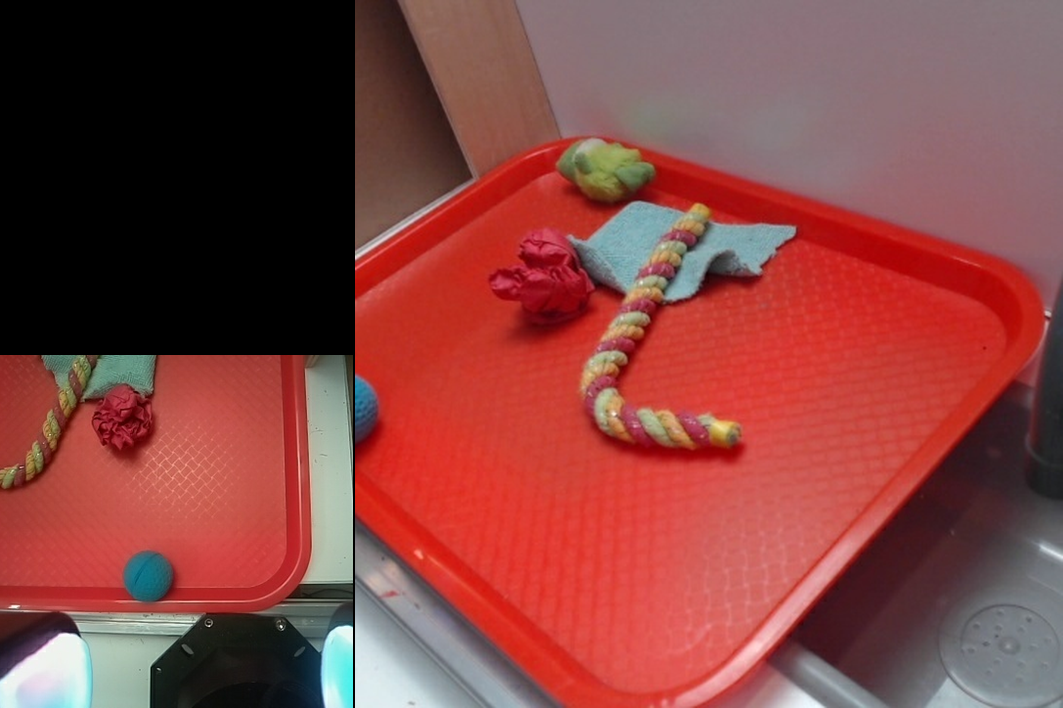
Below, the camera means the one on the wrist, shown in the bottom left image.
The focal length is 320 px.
The real-world width of the blue ball at (148, 575) is close to 4.0 centimeters.
The light-blue cloth at (127, 355) appears at a camera distance of 30.0 centimeters.
From where the picture was taken, the blue ball at (148, 575) is about 26.3 centimeters away.
